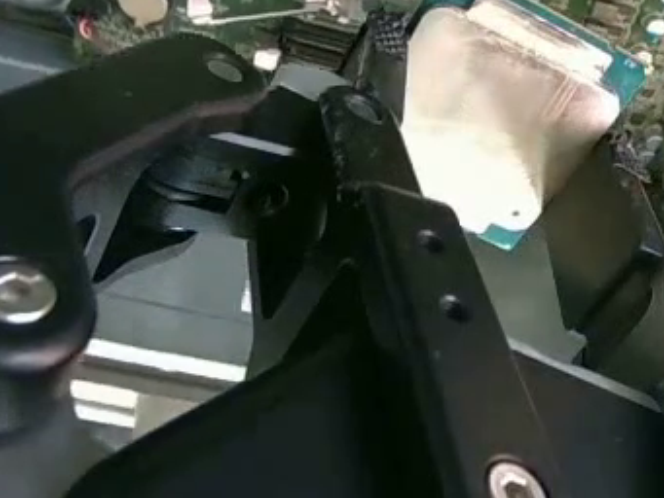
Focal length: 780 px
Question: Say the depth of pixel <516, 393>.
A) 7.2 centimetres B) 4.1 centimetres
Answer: A

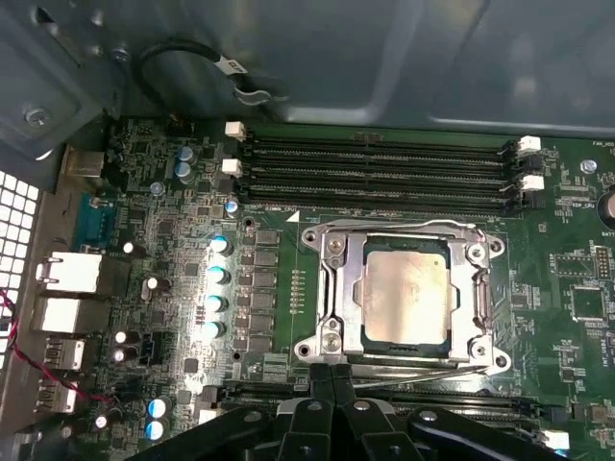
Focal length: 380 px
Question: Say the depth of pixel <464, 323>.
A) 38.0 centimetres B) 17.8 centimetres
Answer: B

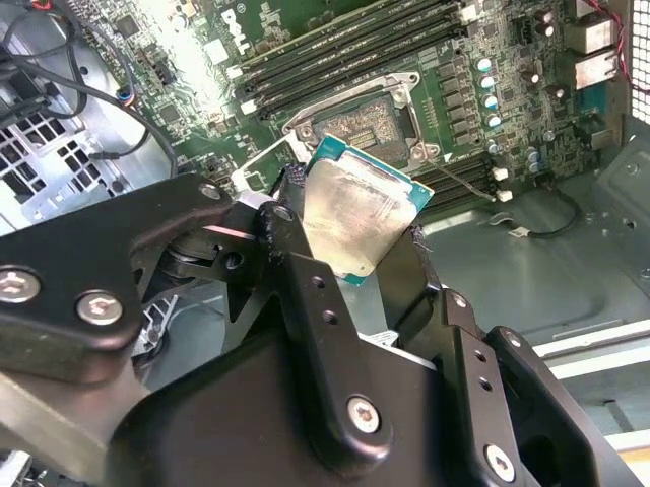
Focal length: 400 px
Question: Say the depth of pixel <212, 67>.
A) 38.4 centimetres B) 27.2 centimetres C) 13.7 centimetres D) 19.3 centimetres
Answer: B

